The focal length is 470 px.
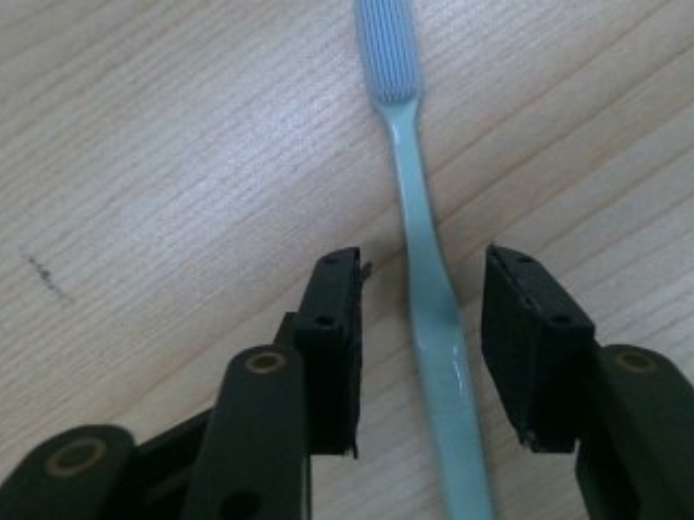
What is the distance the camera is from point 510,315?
0.080 metres

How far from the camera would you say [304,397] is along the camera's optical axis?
0.210ft

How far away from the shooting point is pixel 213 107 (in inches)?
4.52

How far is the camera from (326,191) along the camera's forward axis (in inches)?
4.57

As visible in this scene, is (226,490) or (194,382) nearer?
(226,490)

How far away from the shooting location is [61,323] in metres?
0.133

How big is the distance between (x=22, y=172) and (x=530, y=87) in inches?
5.00

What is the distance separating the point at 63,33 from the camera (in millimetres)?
115

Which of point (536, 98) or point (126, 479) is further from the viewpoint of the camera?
point (536, 98)

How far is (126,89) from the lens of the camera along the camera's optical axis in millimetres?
116

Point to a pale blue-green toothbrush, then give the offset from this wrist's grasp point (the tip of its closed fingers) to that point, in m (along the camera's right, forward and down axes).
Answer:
[423, 217], offset (0.002, -0.002, -0.018)

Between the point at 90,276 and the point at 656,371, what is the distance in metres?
0.130

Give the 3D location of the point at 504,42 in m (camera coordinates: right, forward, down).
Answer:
(0.036, 0.104, -0.049)

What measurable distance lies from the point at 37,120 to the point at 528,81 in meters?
0.119

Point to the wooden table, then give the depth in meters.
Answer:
(133,163), 0.120 meters

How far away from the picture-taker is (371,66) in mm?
99

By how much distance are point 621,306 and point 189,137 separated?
0.115 meters

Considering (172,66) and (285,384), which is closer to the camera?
(285,384)

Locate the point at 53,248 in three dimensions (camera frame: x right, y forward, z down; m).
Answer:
(-0.077, 0.128, -0.003)
